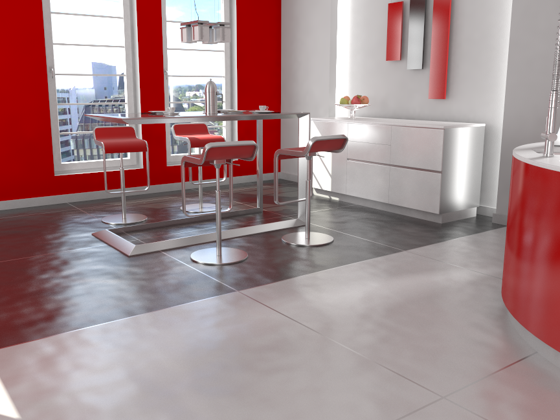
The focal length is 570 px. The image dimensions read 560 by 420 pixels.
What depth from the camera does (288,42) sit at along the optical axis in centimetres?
734

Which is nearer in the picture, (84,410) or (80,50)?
(84,410)

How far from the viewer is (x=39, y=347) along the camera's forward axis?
8.86 ft

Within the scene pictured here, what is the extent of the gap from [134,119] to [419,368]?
2573 mm

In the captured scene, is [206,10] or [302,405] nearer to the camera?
[302,405]

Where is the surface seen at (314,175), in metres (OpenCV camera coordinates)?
(0.39, -0.39, 6.52)

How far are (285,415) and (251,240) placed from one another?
8.33 feet

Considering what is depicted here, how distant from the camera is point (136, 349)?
2.69m

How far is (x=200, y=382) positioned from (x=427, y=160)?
11.4 feet

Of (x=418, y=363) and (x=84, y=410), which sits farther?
(x=418, y=363)

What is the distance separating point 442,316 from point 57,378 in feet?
6.41

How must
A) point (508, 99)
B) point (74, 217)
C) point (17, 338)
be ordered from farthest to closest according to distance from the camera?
point (74, 217)
point (508, 99)
point (17, 338)

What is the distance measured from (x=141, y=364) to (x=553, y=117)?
2229 millimetres

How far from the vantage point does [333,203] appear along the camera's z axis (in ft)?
20.1

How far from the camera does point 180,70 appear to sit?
22.3ft

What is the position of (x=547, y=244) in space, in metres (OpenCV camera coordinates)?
(1.17, 0.15, 2.54)

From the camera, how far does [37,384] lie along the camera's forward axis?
2373 mm

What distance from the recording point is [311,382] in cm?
241

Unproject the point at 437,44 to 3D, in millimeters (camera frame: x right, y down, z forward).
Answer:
(1569, -1641, 5714)

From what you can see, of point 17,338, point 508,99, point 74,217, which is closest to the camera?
point 17,338

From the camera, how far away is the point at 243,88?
7231 millimetres

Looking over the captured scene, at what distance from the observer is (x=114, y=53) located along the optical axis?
6285 mm

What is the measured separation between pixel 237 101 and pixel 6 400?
17.8 ft
